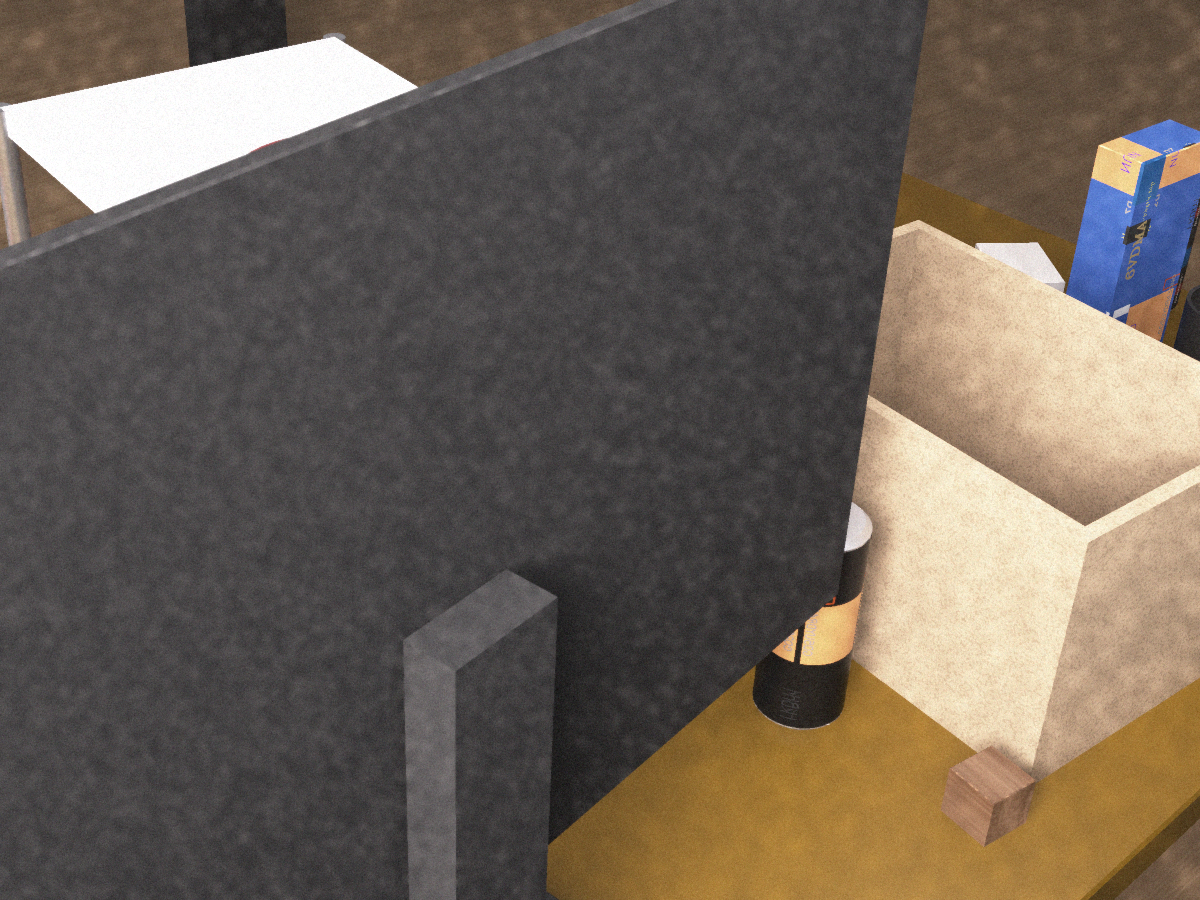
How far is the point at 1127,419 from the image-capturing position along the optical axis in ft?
3.499

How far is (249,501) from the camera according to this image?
1.708ft

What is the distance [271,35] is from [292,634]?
3303mm

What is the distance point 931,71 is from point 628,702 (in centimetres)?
354.5

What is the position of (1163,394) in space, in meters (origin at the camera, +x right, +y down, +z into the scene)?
(0.336, -0.033, 1.039)

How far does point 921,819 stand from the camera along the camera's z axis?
938mm

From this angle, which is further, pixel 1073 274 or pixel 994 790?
pixel 1073 274

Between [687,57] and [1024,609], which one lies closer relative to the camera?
[687,57]

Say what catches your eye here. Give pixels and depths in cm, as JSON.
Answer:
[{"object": "box", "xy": [1138, 225], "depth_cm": 125.2}]

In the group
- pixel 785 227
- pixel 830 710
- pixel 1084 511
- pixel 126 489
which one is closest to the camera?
pixel 126 489

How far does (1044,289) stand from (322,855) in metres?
0.647

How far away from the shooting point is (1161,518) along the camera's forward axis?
90.8 cm

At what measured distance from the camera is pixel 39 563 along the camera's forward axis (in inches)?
18.23

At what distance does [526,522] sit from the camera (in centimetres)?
65.0

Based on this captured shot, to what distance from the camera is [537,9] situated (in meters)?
4.320

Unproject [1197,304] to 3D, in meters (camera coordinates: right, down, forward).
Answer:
(0.437, -0.106, 1.273)

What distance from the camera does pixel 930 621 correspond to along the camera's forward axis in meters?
0.980

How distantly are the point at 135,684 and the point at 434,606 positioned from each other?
0.135m
